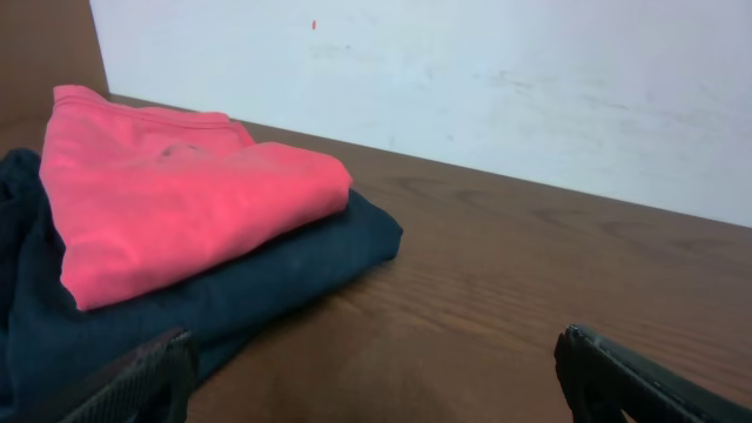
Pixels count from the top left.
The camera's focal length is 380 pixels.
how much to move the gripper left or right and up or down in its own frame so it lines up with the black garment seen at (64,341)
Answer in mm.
The gripper should go 144 millimeters to the left and 57 millimeters down.
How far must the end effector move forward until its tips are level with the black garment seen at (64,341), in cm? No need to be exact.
About 6 centimeters, forward only.
